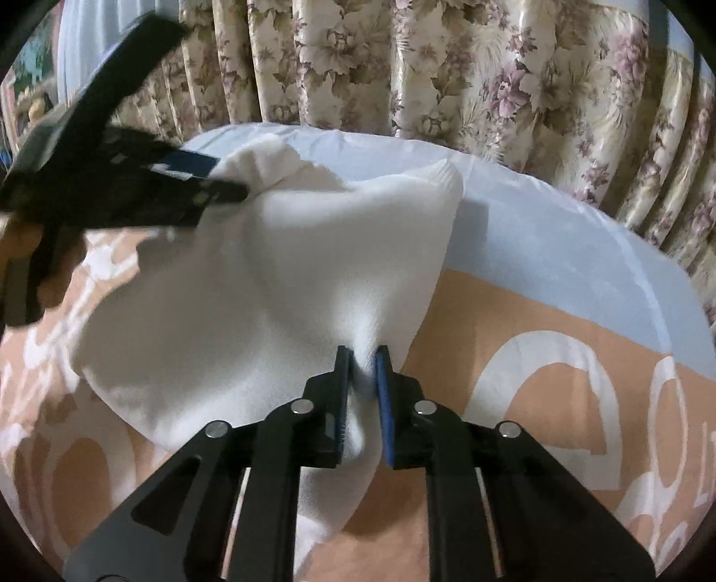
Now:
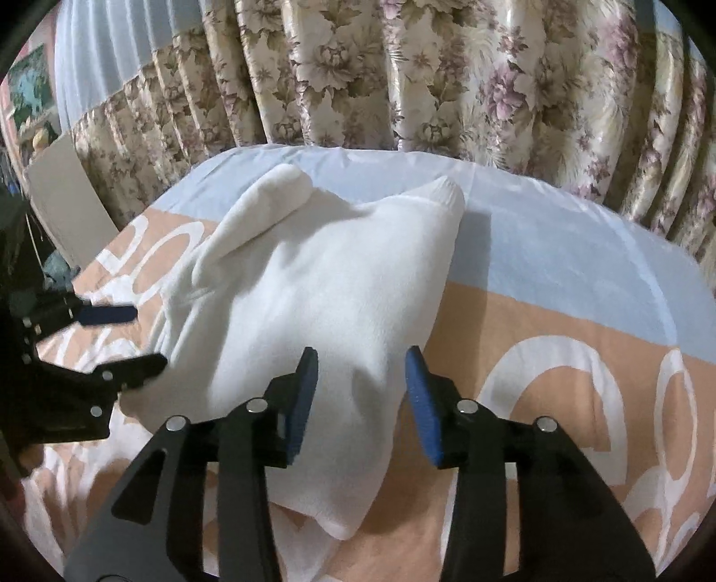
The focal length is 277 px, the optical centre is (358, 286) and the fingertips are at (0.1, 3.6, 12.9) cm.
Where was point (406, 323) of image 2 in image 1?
[396, 306]
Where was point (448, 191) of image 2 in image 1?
[447, 174]
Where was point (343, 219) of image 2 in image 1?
[334, 194]
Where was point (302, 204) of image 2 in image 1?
[290, 175]
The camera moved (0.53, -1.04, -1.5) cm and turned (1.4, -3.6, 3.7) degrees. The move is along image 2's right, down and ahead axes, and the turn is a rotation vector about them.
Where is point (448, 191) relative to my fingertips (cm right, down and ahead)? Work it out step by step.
Same point in image 1: (447, 174)
Lens distortion: too large to triangulate
Estimated depth ≈ 24.7 cm
Right of the camera ≈ 8.7 cm
Down from the camera ≈ -9.2 cm
From the fingertips = (right, down, depth) − fingertips = (8.7, -9.2, 24.7) − (0.1, 3.6, 12.9) = (8.6, -12.8, 11.8) cm
Between the fingers? no
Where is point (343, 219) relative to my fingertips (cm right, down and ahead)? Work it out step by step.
Same point in image 1: (334, 194)
Lens distortion: too large to triangulate
Estimated depth ≈ 22.9 cm
Right of the camera ≈ -1.2 cm
Down from the camera ≈ -5.7 cm
From the fingertips = (right, down, depth) − fingertips = (-1.2, -5.7, 22.9) − (0.1, 3.6, 12.9) = (-1.3, -9.3, 10.0) cm
Between the fingers? no
